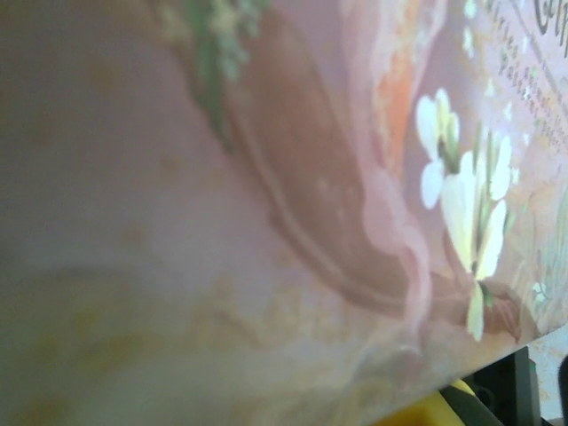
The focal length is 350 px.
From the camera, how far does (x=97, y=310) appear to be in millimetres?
33

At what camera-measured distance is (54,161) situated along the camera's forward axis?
1.26 inches

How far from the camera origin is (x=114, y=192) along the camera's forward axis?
0.114ft

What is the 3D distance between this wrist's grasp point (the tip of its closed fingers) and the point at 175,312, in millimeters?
63

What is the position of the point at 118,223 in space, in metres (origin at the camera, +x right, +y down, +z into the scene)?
(-0.016, 0.001, 0.035)

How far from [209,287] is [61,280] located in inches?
0.56

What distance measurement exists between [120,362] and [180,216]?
0.61 inches

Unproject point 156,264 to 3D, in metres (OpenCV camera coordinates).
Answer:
(-0.013, 0.005, 0.036)

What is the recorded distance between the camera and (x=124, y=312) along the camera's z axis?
34 millimetres

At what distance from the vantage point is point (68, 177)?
1.28 inches

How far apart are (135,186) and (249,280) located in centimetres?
1.7

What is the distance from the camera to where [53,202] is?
32 mm

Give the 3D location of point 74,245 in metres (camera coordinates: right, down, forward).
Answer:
(-0.019, 0.003, 0.032)

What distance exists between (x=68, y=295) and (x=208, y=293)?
1.4 cm

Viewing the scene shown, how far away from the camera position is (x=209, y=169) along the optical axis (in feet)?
0.13

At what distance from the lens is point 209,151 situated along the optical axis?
41mm

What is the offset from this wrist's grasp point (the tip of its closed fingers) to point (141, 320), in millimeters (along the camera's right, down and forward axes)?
(-15, -24, -59)

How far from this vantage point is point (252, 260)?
4.3 centimetres

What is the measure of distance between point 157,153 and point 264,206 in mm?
14
